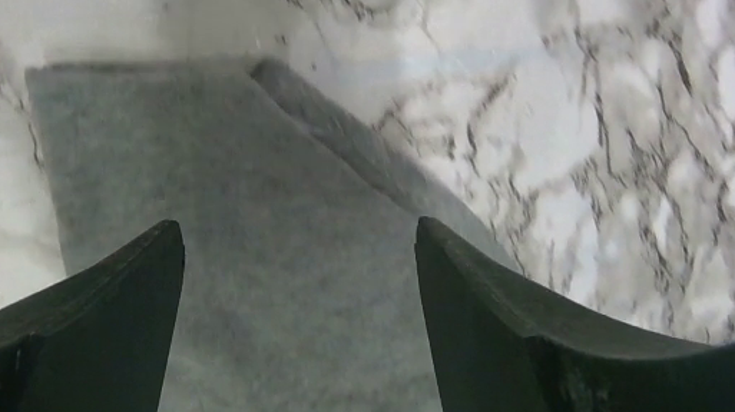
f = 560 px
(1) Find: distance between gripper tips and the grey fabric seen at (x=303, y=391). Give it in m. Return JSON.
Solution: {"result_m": 0.080}
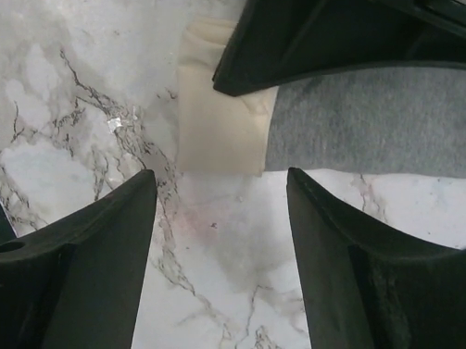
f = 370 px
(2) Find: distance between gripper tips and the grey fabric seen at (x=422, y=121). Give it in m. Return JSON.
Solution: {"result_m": 0.123}
